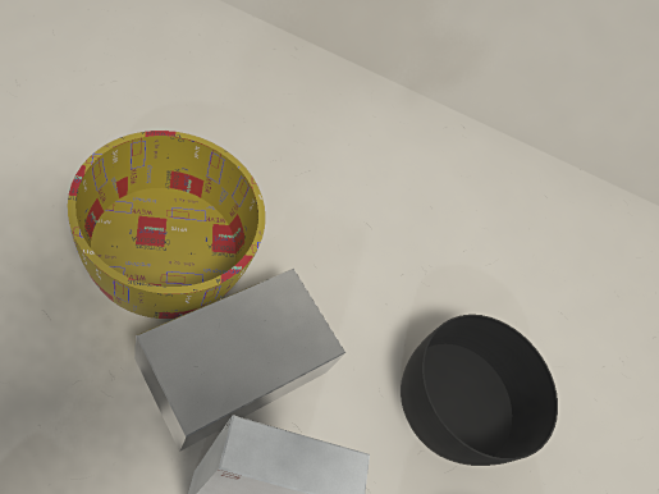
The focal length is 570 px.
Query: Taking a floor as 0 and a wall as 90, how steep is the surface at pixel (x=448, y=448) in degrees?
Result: 85
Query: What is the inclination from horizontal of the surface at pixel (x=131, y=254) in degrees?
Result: 0
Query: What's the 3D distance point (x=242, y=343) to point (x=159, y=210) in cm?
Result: 13
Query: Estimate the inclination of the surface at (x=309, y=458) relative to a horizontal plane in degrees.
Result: 0
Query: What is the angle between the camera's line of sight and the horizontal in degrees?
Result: 54
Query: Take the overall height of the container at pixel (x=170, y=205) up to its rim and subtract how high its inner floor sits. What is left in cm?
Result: 5
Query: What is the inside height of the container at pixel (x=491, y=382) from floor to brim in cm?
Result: 4
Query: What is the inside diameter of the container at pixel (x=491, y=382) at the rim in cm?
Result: 9
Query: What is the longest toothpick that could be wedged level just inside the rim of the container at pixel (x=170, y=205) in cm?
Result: 11
